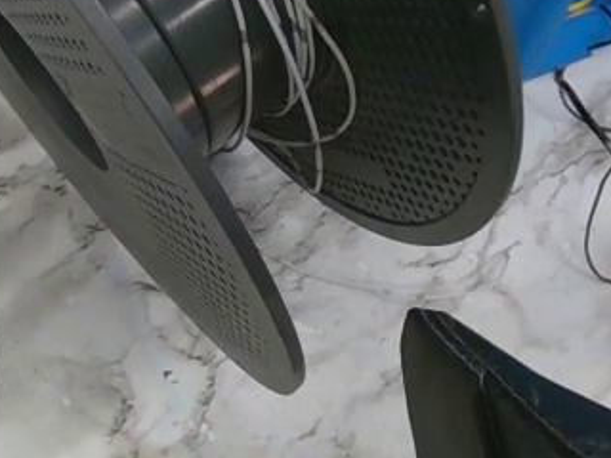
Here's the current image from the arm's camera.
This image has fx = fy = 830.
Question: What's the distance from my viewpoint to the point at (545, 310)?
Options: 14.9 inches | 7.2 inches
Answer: 14.9 inches

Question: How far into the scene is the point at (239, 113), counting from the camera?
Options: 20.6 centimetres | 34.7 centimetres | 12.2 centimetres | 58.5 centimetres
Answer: 20.6 centimetres

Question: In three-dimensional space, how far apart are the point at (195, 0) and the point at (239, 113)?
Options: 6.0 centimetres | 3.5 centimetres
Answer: 3.5 centimetres

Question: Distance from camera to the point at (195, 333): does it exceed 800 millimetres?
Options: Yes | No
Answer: No

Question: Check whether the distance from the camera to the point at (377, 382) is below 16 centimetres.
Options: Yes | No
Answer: No

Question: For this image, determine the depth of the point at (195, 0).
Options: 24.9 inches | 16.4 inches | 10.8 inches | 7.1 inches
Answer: 7.1 inches

